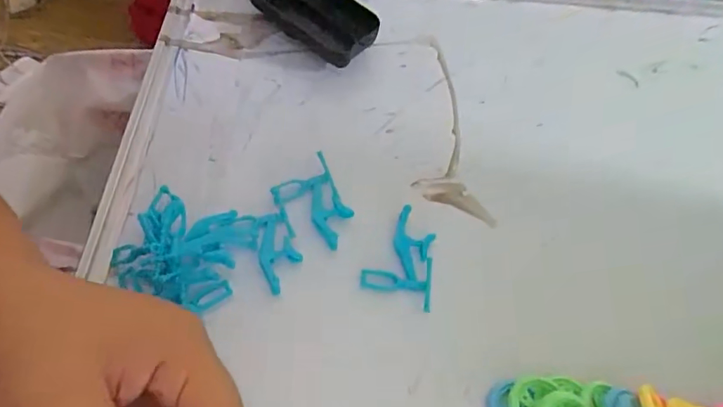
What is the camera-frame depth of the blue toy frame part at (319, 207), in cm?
31.3
